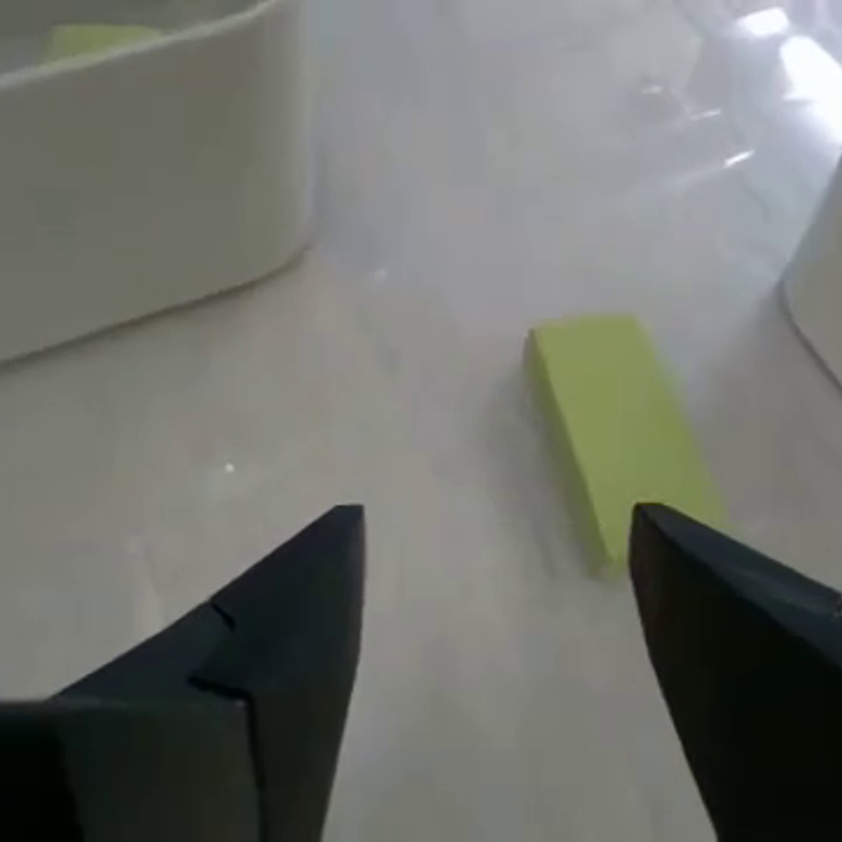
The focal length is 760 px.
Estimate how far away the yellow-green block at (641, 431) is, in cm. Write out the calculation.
Actual span ≈ 3.2 cm
Opposite edges: (563, 458), (687, 416)
Span in pixels = √((687 − 563)² + (458 − 416)²) = 131 px
Distance = focal length × actual span / span in pixels = 760 × 3.2 / 131 = 18.6 cm
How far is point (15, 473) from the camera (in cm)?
18.6
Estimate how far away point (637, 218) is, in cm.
23.2
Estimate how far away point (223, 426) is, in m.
0.19
